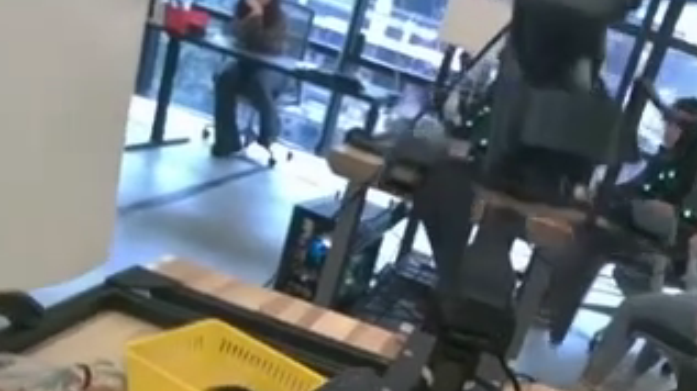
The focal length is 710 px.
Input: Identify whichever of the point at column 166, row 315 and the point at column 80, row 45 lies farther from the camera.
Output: The point at column 166, row 315, I'd say.
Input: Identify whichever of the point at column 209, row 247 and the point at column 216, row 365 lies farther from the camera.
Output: The point at column 209, row 247, I'd say.
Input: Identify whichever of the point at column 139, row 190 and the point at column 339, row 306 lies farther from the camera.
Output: The point at column 139, row 190, I'd say.
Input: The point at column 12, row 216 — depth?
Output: Estimated at 40.6 cm.
